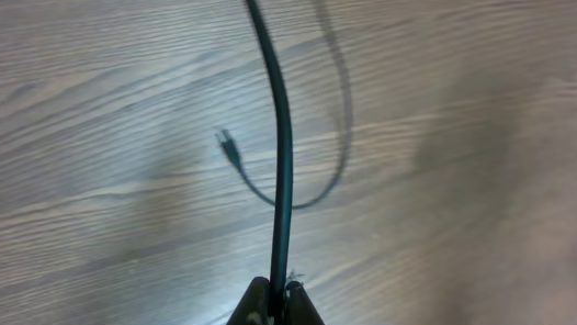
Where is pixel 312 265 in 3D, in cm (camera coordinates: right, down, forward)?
(2.9, 12.5, 43.3)

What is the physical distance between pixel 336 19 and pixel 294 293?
1.363ft

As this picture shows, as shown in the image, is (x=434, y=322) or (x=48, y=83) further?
(x=434, y=322)

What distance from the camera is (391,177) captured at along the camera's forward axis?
0.46m

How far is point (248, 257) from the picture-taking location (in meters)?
0.41

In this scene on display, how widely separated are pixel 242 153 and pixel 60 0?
24.3 centimetres

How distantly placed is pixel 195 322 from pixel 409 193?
1.007 ft

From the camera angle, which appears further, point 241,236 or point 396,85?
point 396,85

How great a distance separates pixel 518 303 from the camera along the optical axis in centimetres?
51.8

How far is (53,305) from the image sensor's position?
35.9 cm

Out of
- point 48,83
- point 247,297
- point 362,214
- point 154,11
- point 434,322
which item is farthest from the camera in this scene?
point 434,322

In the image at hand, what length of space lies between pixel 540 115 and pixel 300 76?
1.207ft

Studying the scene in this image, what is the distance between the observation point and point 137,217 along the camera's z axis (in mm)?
381

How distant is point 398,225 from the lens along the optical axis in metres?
0.46

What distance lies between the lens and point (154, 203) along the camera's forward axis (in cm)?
38.5

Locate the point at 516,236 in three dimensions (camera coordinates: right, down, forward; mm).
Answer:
(329, 107, 515)

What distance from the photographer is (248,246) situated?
1.354 feet

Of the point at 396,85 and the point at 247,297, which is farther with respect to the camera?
the point at 396,85

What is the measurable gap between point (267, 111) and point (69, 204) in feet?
0.77

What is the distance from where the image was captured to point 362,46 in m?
0.45

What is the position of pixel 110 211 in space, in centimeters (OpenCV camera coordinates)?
(-19.0, 5.2, 37.3)

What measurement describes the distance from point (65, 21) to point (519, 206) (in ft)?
2.03

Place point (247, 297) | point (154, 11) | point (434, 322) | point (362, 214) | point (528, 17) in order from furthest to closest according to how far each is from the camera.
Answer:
point (528, 17), point (434, 322), point (362, 214), point (154, 11), point (247, 297)
